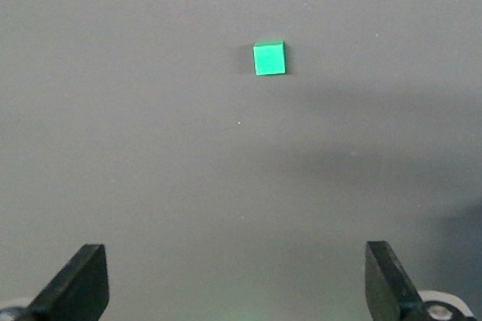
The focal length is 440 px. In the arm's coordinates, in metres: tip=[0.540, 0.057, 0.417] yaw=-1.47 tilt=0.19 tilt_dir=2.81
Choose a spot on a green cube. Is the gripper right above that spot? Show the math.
Green cube: at (268, 51)
Going straight down, the gripper lands at: (284, 67)
Gap right in the picture ≈ -0.017 m
Gap up in the picture ≈ 0.026 m
Picture right, in the arm's axes = (cos(yaw), sin(yaw)) = (cos(-1.47), sin(-1.47)) = (0.101, -0.995)
Picture up, in the arm's axes = (-sin(yaw), cos(yaw)) = (0.995, 0.101)
Move = gap right × picture right + gap up × picture up = -0.017 × (0.101, -0.995) + 0.026 × (0.995, 0.101) = (0.024, 0.020) m
Target = tip + move = (0.540, 0.057) + (0.024, 0.020) = (0.564, 0.077) m
Length of the move = √(0.024² + 0.020²) = 0.031 m
Lined up (within 0.02 m)? 0.031 ≥ 0.02, so no
